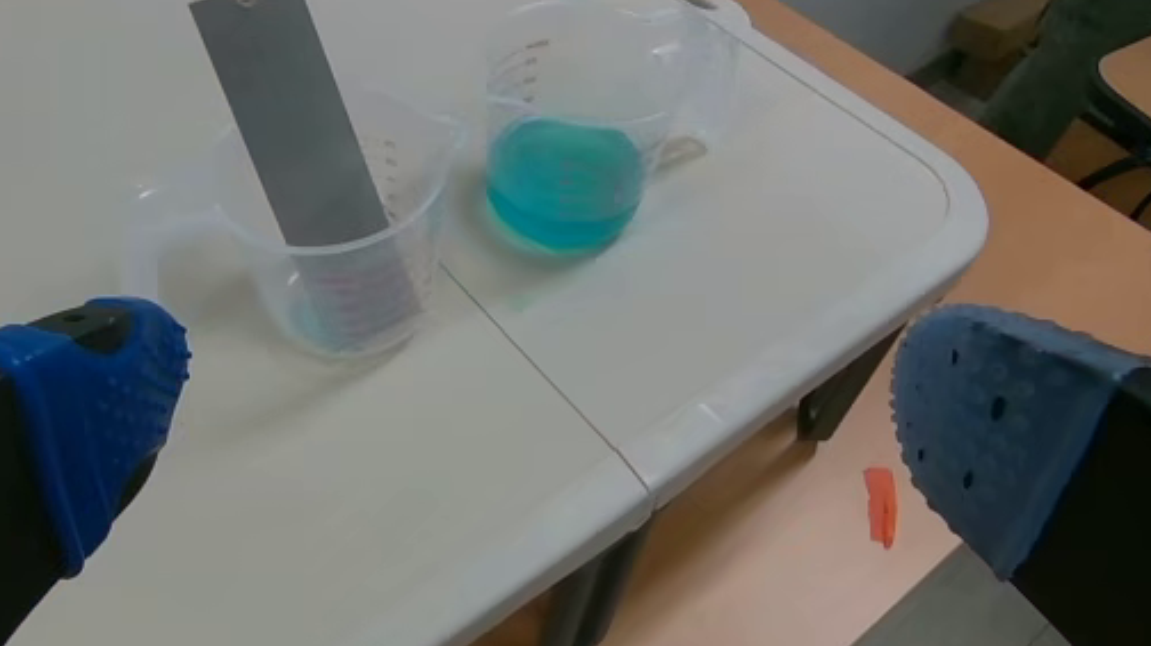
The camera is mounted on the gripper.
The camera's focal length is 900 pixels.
How far away from the viewer does the blue liquid sit? Report lengths in mm. Roughly is fine. Number only.
Answer:
409
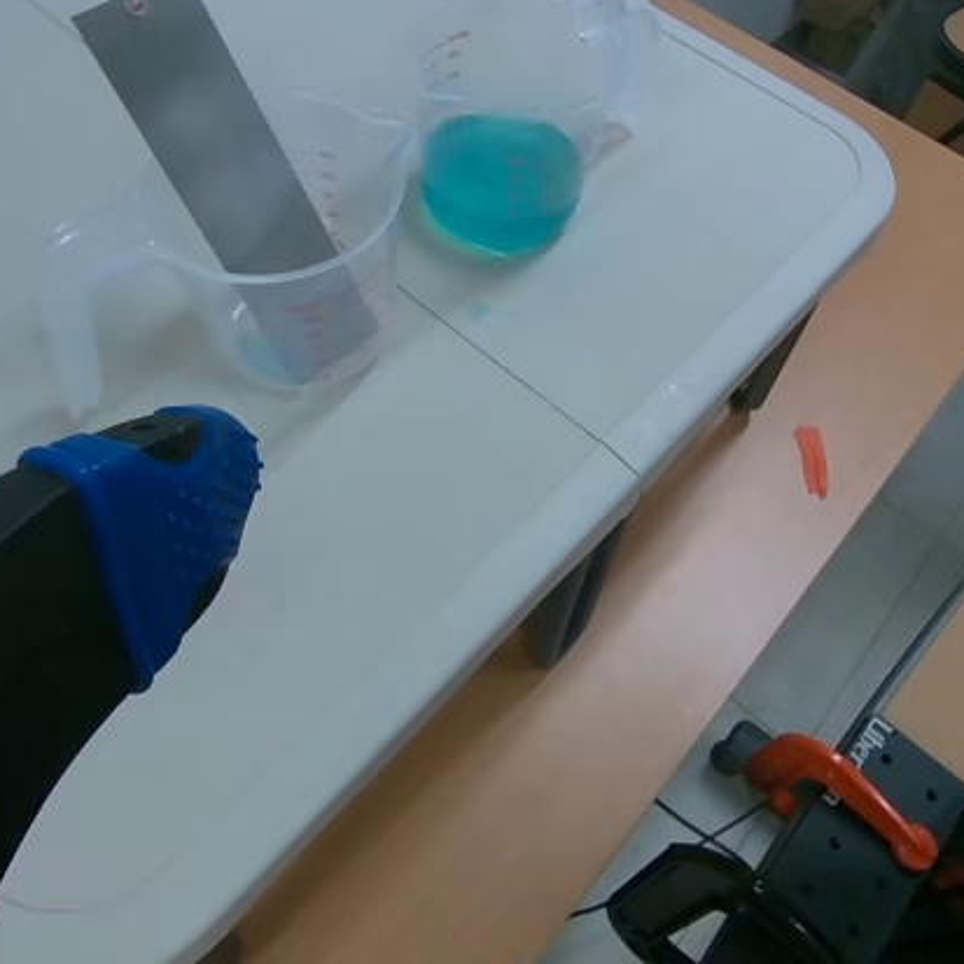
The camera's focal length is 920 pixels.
How far away from the viewer does the blue liquid sit? Report lengths in mm. Roughly is fine. Number only.
Answer:
405
